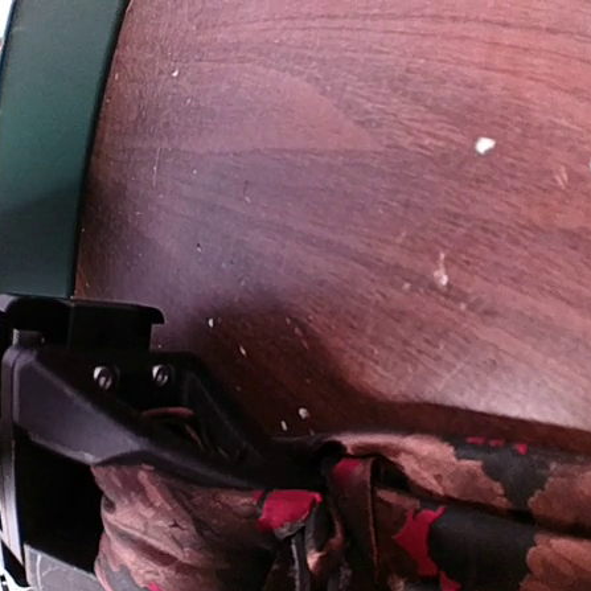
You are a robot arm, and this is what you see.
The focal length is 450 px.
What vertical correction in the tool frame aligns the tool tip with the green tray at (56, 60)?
Up: 15.3 centimetres

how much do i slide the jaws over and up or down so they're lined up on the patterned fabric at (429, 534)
Right: 2.0 centimetres / up: 2.0 centimetres

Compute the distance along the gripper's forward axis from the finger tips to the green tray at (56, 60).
23.0 centimetres

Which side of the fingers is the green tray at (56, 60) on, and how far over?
Left: 18.2 centimetres

